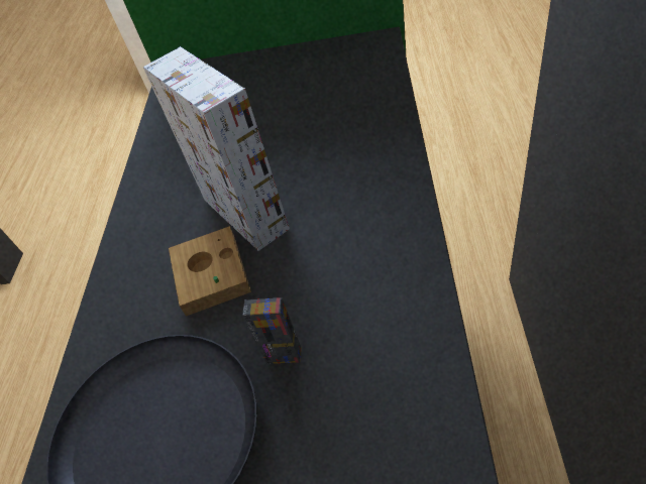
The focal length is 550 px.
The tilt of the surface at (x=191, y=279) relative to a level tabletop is 0 degrees.
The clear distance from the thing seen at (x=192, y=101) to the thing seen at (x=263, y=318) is 0.159 metres.
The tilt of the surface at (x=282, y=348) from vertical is 0 degrees.
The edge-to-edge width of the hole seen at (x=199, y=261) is 0.035 metres.
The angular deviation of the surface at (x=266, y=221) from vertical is 0 degrees.
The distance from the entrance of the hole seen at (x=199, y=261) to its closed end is 0.018 metres.
